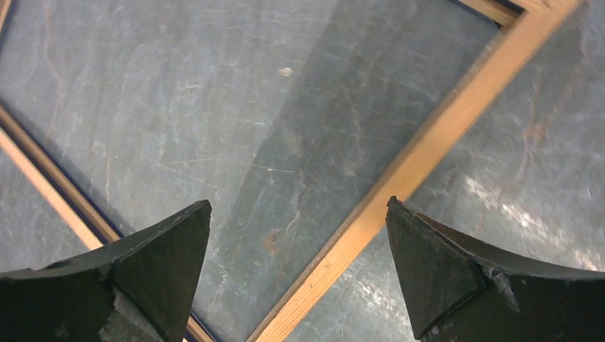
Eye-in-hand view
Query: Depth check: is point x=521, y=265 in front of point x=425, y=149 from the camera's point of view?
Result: yes
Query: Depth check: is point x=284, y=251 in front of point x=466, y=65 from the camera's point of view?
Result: no
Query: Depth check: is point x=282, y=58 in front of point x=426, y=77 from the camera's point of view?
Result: no
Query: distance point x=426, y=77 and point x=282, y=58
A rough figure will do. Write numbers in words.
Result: ten centimetres
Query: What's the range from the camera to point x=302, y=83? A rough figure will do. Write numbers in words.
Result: twenty-two centimetres
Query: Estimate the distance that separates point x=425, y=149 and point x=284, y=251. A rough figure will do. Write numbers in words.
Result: twelve centimetres
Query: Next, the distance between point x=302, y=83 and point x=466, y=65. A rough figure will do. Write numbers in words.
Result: ten centimetres
